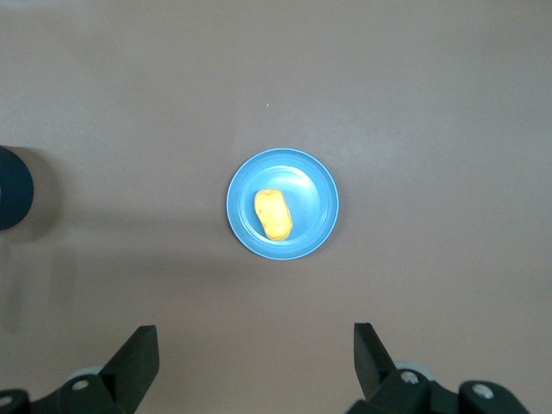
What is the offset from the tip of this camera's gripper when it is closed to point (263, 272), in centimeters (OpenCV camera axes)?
(-1.6, 5.9, 45.3)

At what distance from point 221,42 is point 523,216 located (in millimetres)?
624

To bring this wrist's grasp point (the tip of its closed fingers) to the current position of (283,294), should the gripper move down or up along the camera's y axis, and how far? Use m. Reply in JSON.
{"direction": "down", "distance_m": 0.100}

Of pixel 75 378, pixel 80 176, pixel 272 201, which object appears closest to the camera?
pixel 75 378

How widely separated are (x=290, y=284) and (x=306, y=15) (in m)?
0.474

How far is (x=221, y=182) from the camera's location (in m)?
0.600

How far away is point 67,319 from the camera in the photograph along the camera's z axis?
2.056ft

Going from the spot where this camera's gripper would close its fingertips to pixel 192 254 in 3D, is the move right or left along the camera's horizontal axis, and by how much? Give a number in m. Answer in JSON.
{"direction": "left", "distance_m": 0.146}

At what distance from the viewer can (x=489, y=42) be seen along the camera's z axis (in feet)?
1.876

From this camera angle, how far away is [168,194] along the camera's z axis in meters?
0.603

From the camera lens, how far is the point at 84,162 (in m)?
0.599

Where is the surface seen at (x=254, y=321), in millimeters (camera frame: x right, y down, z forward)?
(-44, 212, 625)

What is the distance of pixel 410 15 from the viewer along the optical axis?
569mm

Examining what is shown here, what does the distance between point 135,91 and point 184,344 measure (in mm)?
472

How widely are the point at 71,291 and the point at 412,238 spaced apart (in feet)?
2.108

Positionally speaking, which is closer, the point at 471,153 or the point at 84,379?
the point at 84,379

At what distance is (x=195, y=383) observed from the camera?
63.7cm

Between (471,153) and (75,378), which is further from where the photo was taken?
(471,153)

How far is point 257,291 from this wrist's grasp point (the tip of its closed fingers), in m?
0.467

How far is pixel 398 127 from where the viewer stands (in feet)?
1.927

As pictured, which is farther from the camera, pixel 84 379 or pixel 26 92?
pixel 26 92

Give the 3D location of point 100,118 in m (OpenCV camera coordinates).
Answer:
(-0.317, -0.160, 0.591)

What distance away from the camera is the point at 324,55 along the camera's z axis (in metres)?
0.576

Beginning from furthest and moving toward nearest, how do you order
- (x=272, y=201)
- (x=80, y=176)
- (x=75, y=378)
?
1. (x=80, y=176)
2. (x=272, y=201)
3. (x=75, y=378)

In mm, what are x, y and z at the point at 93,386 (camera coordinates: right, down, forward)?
(-57, 55, 102)

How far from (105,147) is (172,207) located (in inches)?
6.30

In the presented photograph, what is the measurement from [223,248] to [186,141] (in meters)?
0.205
